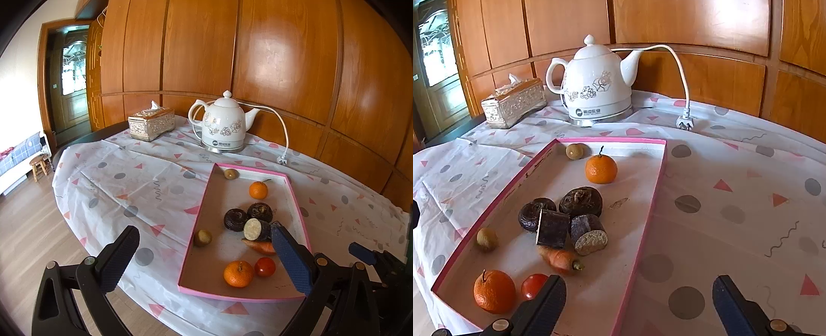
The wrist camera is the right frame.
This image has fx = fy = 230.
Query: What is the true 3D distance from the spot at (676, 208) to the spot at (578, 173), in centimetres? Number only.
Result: 14.9
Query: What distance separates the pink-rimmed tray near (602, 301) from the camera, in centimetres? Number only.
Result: 16.5
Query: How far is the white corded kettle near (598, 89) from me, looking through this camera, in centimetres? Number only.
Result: 44.9
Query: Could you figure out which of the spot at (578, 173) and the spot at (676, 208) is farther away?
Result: spot at (578, 173)
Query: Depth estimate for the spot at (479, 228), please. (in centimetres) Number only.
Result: 22.7
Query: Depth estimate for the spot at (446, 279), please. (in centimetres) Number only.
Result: 16.7
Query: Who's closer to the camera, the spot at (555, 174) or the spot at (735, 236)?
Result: spot at (735, 236)
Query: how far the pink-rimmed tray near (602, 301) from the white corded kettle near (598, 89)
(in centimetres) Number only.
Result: 39.0
